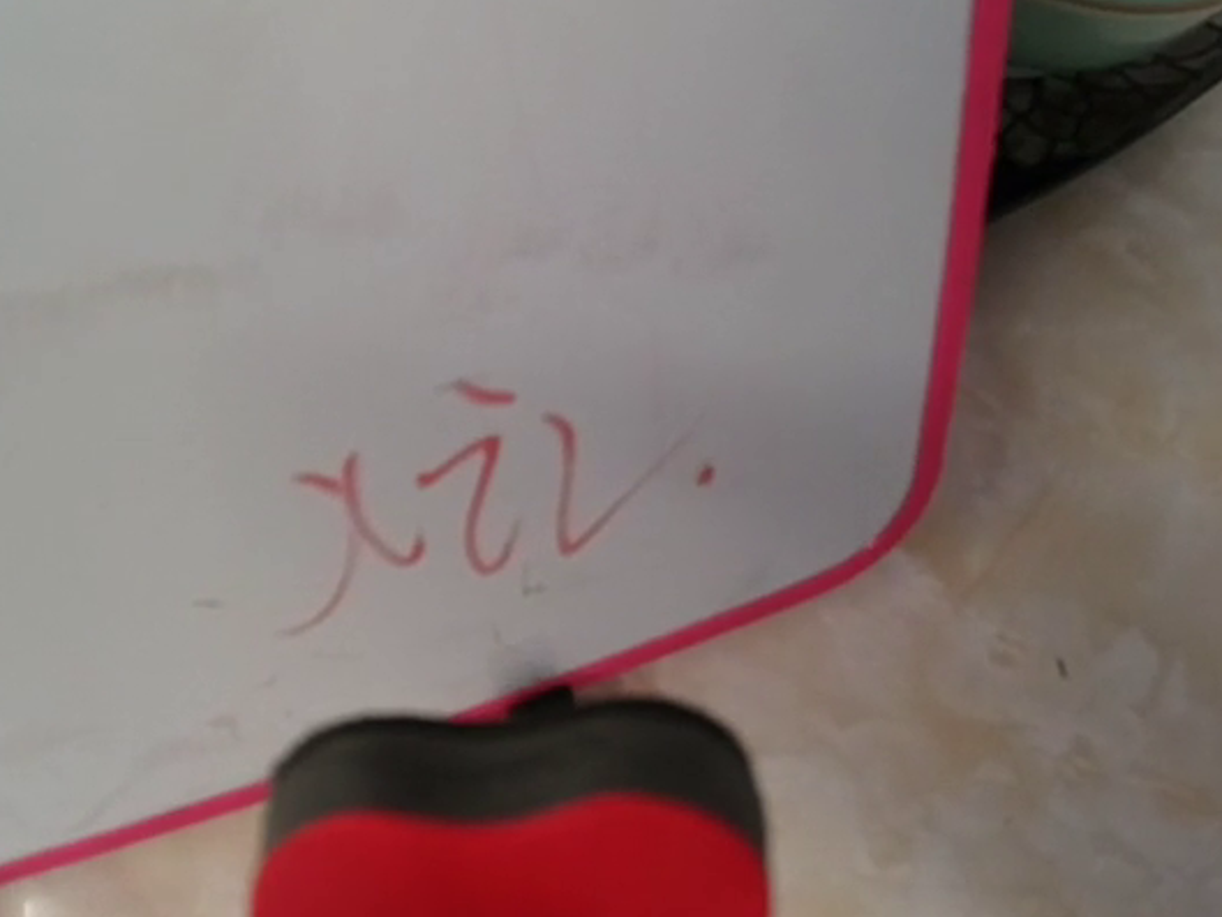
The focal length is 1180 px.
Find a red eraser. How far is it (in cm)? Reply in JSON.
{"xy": [511, 848], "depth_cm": 7.0}
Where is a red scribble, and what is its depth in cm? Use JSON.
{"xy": [488, 511], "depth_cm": 18.9}
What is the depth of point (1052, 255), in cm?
29.2
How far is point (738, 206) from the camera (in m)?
0.165
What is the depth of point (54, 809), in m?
0.198
